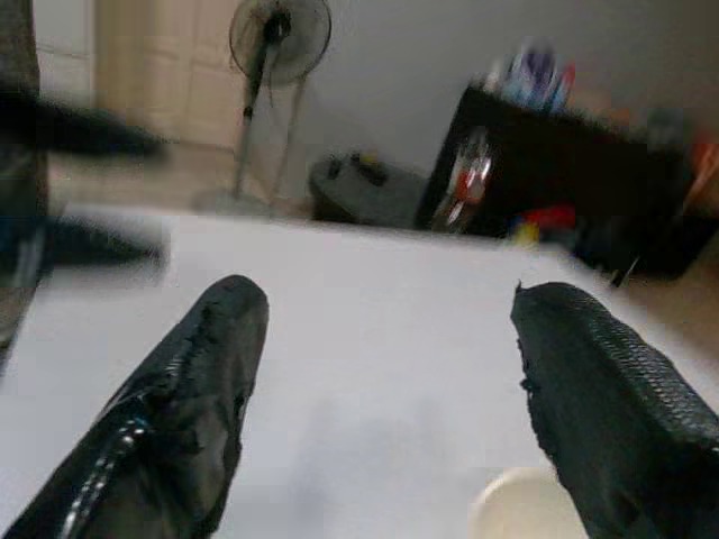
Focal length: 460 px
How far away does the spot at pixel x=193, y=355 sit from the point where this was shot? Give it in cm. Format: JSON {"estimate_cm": 6.6}
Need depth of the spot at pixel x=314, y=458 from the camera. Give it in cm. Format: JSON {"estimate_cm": 27.3}
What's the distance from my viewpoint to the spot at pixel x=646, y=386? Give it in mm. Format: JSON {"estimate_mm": 62}
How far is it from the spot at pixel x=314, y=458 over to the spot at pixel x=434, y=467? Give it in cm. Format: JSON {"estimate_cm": 7.9}
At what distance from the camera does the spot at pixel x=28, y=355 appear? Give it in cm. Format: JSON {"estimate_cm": 28.4}
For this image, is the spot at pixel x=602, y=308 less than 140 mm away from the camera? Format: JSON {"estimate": true}
